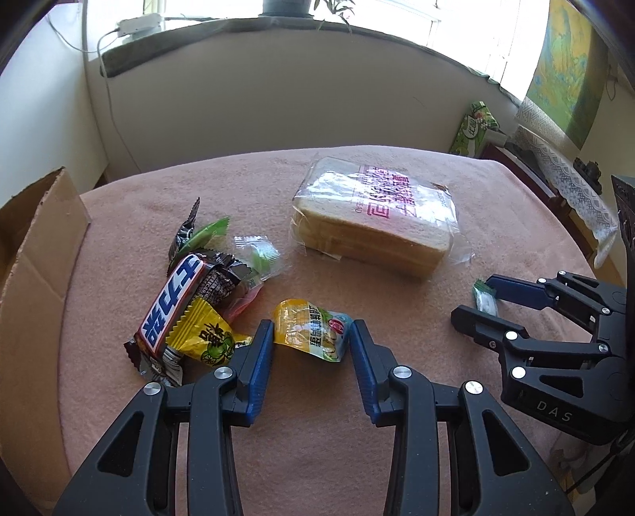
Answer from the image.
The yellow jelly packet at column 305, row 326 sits 11 centimetres from the camera.
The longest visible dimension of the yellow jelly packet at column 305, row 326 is 4 centimetres.
